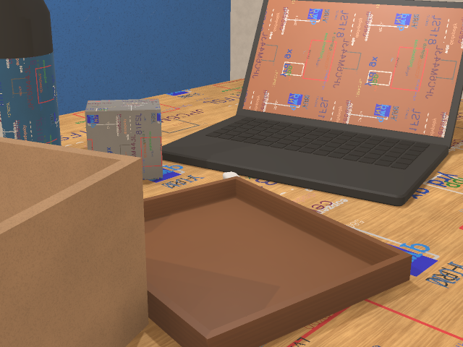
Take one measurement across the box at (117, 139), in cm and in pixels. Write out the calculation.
True size ≈ 8.0 cm
Edge pixels: (87, 141), (161, 138)
Size in the image = √((161 - 87)² + (141 - 138)²) = 74 px
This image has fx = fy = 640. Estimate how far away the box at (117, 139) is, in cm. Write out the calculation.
Distance from the camera = focal length × true size / size in the image = 640 × 8.0 / 74 = 69.2 cm
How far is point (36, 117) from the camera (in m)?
0.596
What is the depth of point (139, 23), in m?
1.260
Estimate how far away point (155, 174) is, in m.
0.712
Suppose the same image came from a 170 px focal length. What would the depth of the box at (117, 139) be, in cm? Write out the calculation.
Distance from the camera = focal length × true size / size in the image = 170 × 8.0 / 74 = 18.4 cm
